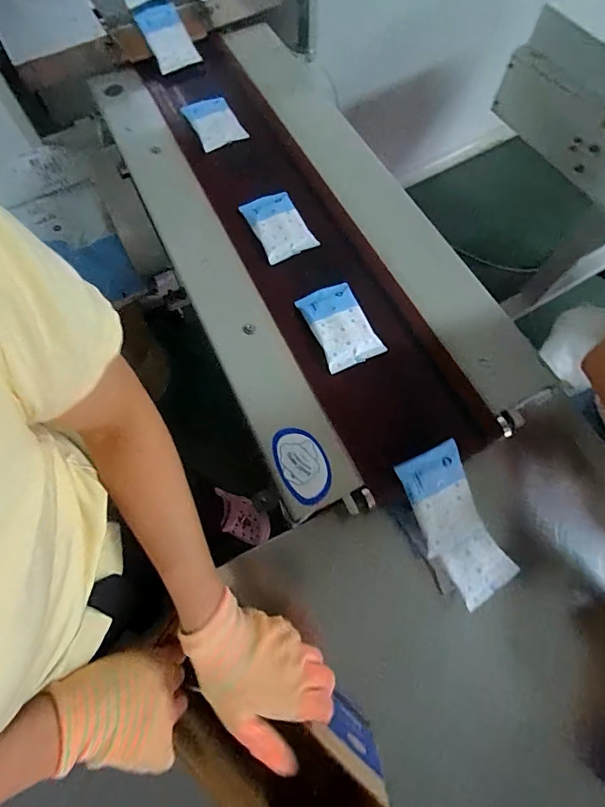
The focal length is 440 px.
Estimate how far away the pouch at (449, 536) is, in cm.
56.5
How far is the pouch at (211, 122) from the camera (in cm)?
84.8
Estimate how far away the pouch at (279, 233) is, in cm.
73.8
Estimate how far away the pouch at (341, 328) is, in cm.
65.7
